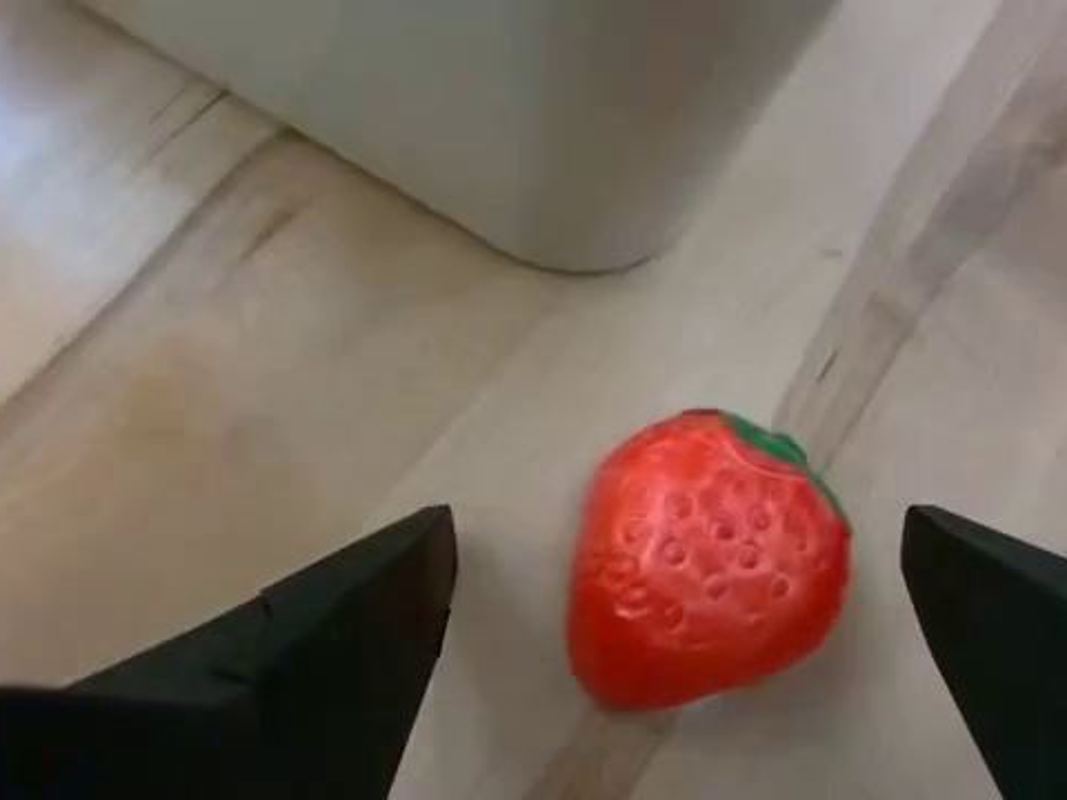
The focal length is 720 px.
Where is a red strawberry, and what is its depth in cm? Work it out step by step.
Location: (705, 554)
Opposite edges: (707, 410), (707, 694)
Span in the image = 694 - 410 = 284 px
Physical span ≈ 3.9 cm
Depth = focal length × physical span / span in the image = 720 × 3.9 / 284 = 9.9 cm
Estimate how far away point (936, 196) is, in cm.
14.3
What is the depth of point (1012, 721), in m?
0.082
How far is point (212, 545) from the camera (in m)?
0.104
